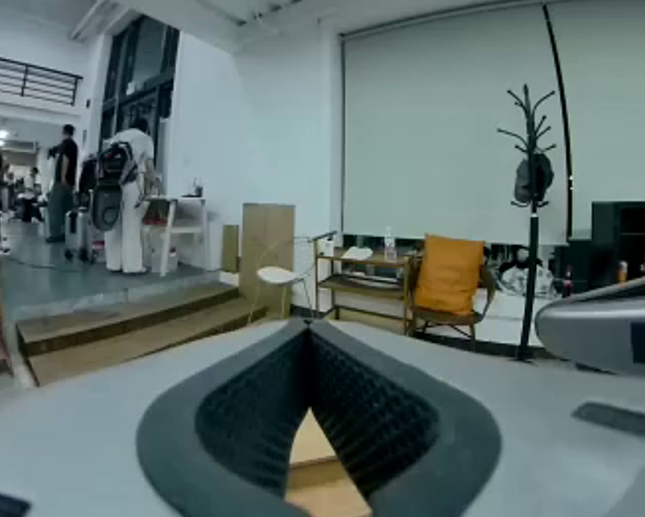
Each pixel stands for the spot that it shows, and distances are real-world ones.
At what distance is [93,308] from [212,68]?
280.5cm

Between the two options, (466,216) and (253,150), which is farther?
(253,150)

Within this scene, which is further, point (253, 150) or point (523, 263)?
point (253, 150)

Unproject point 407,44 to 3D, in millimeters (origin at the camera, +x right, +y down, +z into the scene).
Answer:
(748, -1741, 2008)

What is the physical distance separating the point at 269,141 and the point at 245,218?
2.602 feet

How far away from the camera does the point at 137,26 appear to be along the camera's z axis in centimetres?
407.7

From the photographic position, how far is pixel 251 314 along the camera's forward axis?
8.326 ft

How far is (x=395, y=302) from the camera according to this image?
7.625 ft

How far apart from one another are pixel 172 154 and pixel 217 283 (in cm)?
183.1

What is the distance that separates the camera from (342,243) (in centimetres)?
265.8

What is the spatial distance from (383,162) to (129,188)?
2.266m

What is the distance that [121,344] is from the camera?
1.737 meters

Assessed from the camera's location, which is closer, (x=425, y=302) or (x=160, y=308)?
(x=425, y=302)

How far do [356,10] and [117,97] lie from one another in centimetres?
500.7

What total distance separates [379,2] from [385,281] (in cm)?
226.4

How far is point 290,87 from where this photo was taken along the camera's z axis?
2.399 m

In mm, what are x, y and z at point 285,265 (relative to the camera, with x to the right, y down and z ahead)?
(-335, 67, 2709)

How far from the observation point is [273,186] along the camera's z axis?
2.669 m

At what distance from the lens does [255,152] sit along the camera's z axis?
2.708 meters

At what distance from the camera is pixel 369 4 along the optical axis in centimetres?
183.7

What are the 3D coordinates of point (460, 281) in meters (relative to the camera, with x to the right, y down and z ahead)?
(0.866, 0.169, 1.844)
